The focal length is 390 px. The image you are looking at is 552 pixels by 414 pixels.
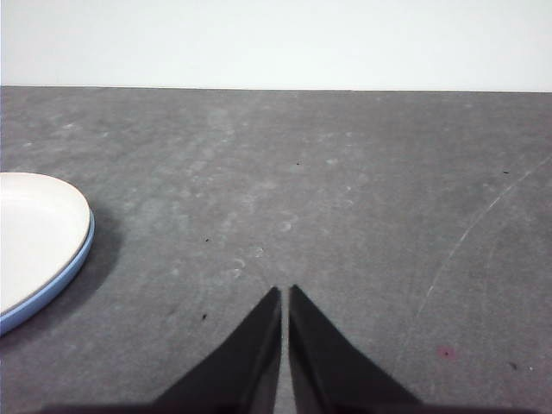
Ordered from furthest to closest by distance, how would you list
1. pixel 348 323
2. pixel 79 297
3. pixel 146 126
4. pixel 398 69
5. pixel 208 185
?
1. pixel 398 69
2. pixel 146 126
3. pixel 208 185
4. pixel 79 297
5. pixel 348 323

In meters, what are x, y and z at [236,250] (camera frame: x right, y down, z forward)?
(-0.039, 0.038, 0.331)

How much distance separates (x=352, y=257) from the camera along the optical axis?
0.319 meters

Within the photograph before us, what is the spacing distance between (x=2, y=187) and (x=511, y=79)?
28.72 inches

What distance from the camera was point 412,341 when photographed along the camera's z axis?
248 millimetres

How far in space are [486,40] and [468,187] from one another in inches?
13.81

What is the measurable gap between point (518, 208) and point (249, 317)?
1.165ft

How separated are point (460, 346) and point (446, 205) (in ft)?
0.548

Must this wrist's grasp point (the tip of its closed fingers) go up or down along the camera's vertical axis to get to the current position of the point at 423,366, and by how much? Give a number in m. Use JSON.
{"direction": "down", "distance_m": 0.066}

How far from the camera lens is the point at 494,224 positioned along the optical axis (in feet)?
1.143

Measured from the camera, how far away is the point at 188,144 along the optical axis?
528mm

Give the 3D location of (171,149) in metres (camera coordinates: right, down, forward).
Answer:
(-0.147, -0.074, 0.514)

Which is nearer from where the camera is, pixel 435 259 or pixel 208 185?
pixel 435 259

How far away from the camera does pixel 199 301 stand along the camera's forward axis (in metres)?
0.283

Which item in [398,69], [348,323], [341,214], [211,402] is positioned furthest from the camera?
[398,69]

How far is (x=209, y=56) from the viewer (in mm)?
711

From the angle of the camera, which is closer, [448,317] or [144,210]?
[448,317]

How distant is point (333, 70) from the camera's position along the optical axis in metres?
0.687

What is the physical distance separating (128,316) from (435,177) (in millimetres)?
332

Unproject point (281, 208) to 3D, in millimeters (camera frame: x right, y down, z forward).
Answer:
(-1, 2, 385)

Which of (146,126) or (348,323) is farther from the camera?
(146,126)

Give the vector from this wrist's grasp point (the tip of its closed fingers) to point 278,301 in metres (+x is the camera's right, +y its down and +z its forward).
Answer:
(-0.002, -0.002, -0.012)

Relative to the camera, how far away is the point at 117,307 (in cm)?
28.1

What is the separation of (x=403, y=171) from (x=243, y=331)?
38.3 centimetres

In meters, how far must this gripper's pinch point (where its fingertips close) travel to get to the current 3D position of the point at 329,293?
0.169

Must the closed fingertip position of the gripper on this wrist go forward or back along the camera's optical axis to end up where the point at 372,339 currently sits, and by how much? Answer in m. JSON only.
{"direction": "forward", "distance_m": 0.127}

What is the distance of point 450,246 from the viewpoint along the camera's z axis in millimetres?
325
